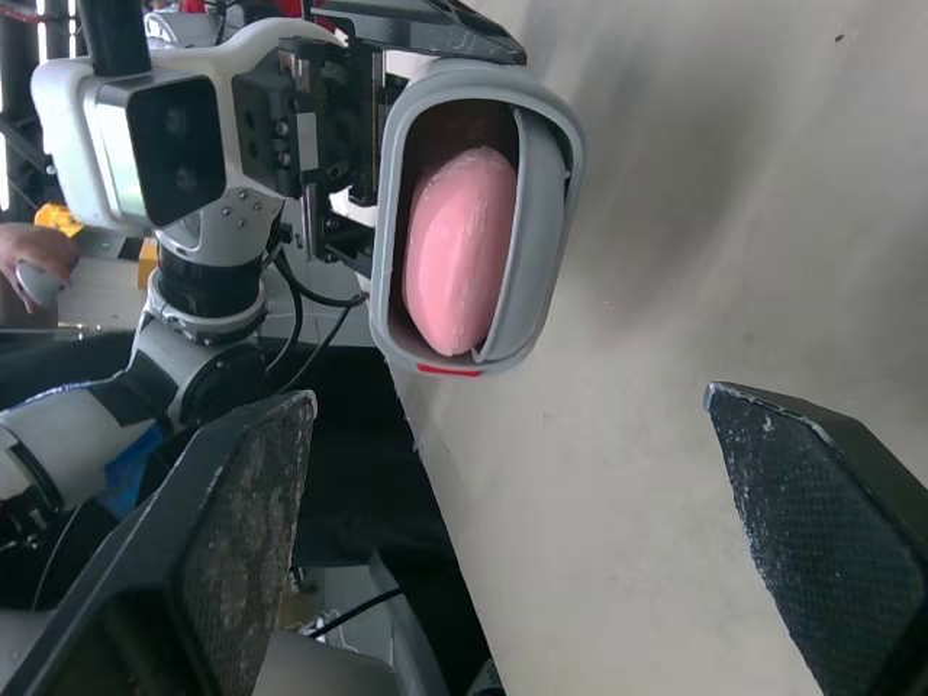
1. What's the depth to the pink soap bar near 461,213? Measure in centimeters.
11.6 centimeters.
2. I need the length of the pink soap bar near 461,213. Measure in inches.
1.7 inches.
